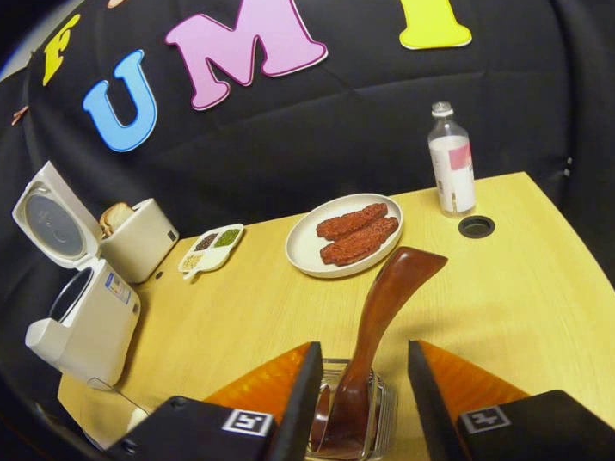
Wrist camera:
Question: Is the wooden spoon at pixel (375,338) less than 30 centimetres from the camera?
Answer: yep

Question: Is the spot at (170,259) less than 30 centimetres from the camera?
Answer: nope

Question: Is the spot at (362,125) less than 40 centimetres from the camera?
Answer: nope

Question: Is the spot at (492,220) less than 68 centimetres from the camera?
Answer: yep

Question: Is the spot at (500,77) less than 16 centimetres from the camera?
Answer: nope

